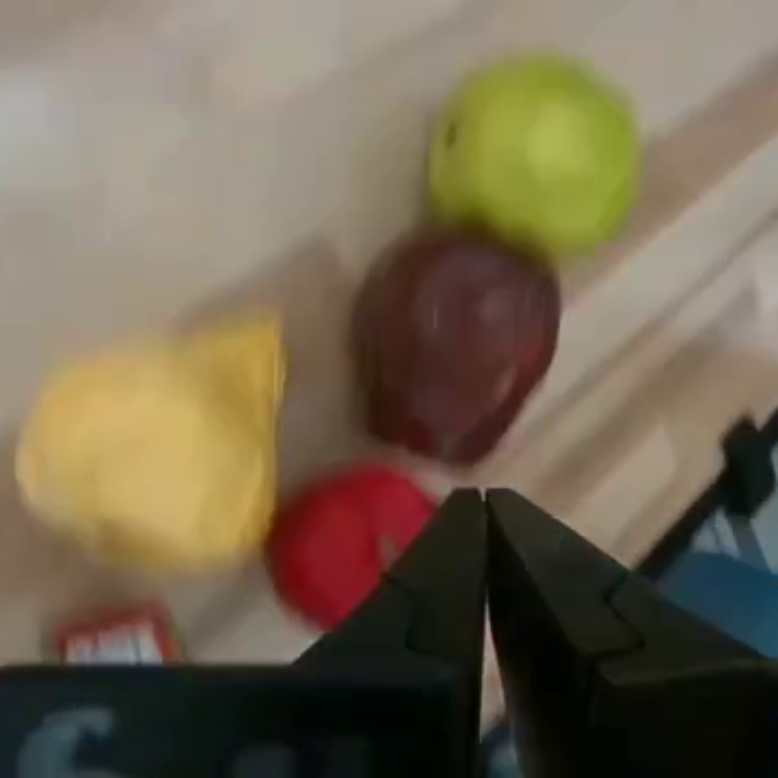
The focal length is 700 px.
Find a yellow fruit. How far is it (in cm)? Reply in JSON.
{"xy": [150, 431], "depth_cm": 17.6}
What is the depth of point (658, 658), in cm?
5.8
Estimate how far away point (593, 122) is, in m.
0.233
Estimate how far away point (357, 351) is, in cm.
27.4
